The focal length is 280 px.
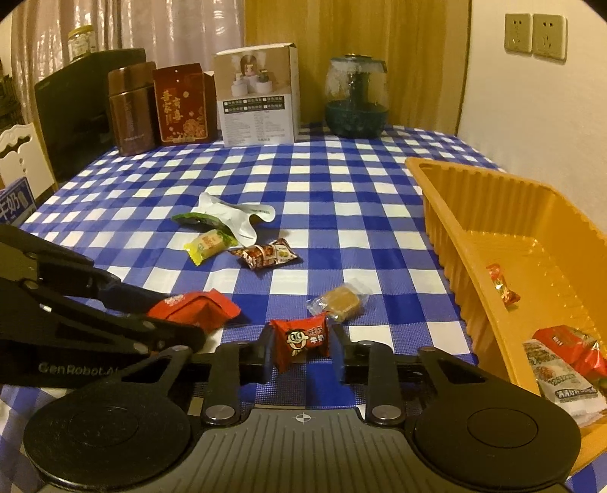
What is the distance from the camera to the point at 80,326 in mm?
81

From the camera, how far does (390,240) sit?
0.256 meters

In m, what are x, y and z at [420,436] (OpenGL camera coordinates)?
(0.025, -0.036, -0.047)

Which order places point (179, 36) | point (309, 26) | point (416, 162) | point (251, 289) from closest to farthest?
1. point (251, 289)
2. point (416, 162)
3. point (309, 26)
4. point (179, 36)

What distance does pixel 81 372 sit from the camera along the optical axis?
73 millimetres

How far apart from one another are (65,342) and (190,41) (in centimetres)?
157.4

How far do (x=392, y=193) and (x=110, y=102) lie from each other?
0.566 metres

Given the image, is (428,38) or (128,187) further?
(428,38)

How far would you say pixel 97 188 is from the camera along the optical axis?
37.3 centimetres

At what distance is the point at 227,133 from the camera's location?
0.470 meters

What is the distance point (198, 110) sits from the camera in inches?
18.27

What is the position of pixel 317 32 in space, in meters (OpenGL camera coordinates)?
(0.032, 0.476, -0.445)

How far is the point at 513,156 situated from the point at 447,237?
16.05 inches

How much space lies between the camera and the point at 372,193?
1.074 ft

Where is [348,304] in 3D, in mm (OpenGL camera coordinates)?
(31, -28, -184)

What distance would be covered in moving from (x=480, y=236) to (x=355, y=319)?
0.184 m

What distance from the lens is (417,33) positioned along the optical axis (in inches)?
17.04

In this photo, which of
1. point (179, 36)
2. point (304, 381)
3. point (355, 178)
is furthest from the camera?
point (179, 36)

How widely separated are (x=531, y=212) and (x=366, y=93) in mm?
351

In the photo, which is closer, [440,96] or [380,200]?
[380,200]

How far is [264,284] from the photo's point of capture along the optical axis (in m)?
0.215

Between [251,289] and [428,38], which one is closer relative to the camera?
[251,289]

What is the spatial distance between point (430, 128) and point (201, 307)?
0.664 m
